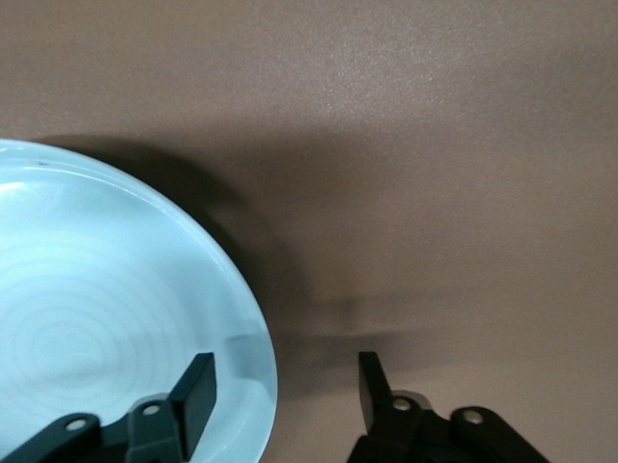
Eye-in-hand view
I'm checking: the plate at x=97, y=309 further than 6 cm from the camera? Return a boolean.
true
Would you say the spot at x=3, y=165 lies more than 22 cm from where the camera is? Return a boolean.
false
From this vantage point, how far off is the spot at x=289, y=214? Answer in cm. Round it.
15 cm
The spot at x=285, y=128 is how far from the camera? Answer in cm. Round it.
14 cm
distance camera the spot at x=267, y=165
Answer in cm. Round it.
14 cm
